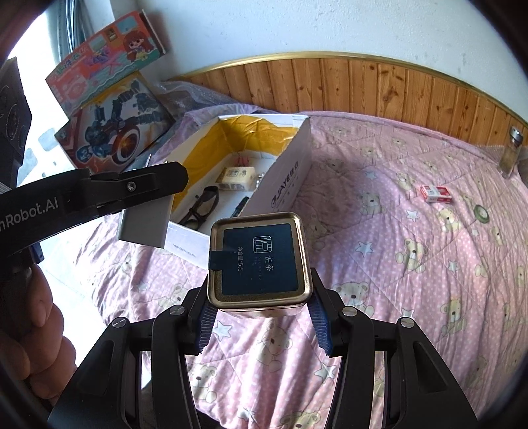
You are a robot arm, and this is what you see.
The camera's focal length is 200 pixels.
Input: How wide is the blue label where the fingers would close on it (m)?
Output: 0.028m.
Input: Compare the depth of the white box and the blue label; which is closer to the camera?
Output: The blue label.
